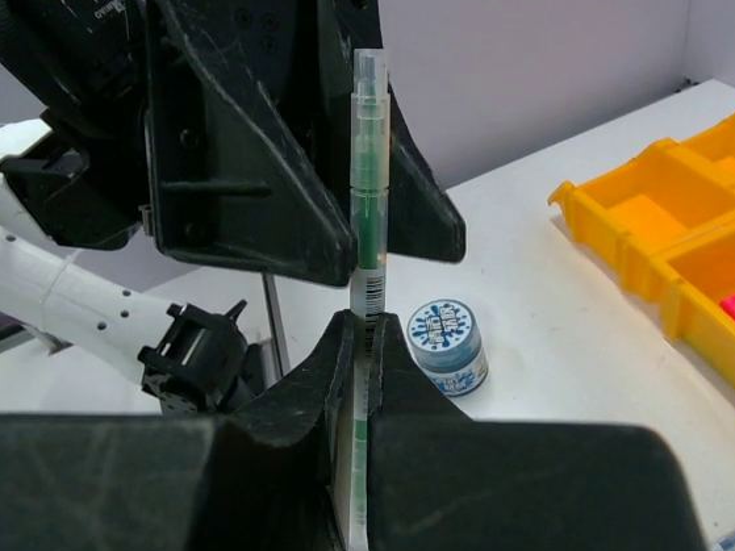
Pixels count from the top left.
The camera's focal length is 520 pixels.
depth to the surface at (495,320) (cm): 54.4
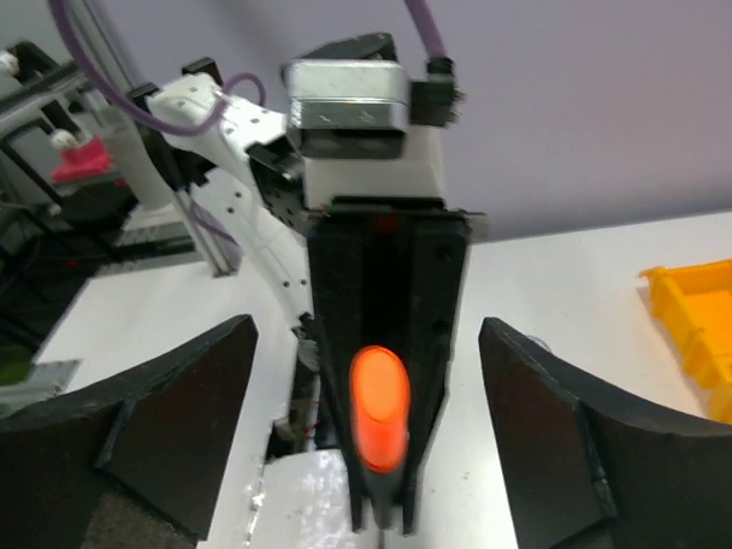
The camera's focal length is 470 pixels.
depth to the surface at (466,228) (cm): 18.9
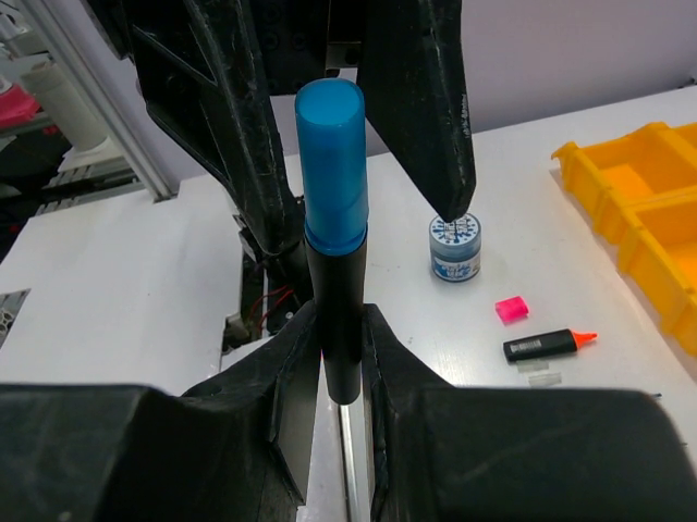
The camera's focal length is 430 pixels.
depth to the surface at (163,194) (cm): 80.7
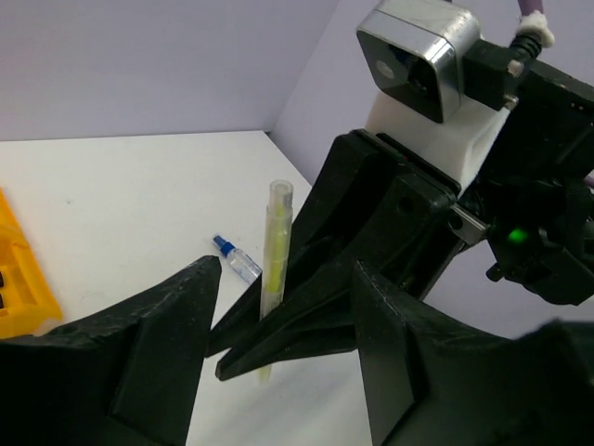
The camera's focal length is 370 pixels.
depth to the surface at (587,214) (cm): 21.7
